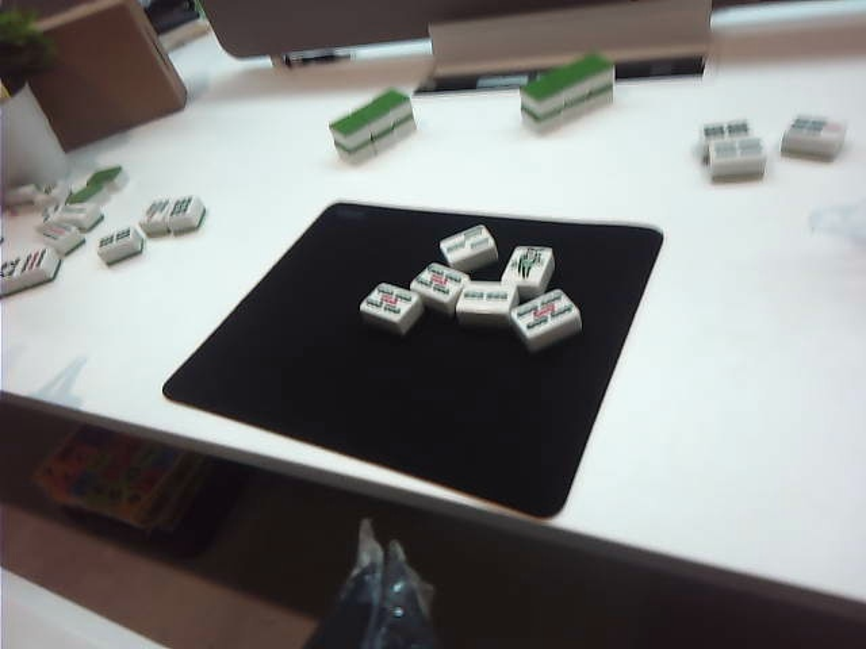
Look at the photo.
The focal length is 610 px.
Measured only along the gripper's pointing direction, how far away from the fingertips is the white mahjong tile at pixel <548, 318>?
13.0 inches in the pointing direction.
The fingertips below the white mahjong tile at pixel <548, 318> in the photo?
Yes.
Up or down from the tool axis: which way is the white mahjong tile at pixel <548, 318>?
It's down in the gripper's frame.
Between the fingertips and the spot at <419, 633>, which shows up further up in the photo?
In the photo, the fingertips appear further up.
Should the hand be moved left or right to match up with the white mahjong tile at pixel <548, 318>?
The answer is right.
